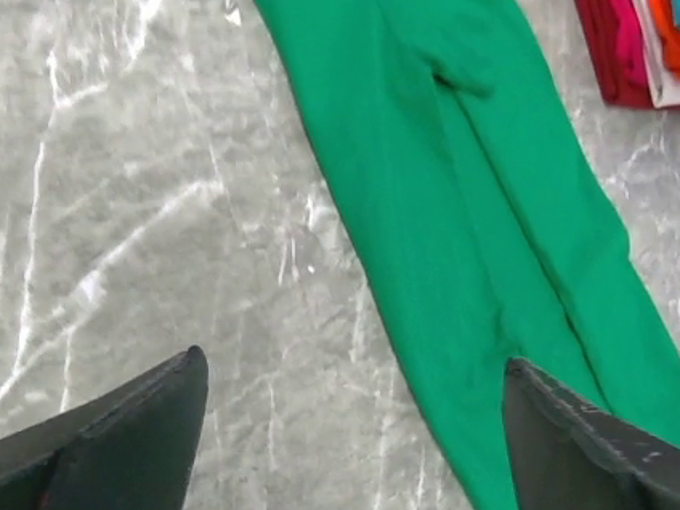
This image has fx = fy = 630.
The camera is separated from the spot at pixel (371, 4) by 43.8 cm.
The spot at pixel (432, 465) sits 37.9 cm from the camera.
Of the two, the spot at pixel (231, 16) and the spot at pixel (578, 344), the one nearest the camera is the spot at pixel (231, 16).
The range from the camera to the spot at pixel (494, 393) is 41.3 cm.
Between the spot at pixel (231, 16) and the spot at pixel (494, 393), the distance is 29.1 cm.
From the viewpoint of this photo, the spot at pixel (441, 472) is 38.1 cm away.
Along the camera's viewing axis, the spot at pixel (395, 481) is 36.4 cm out.
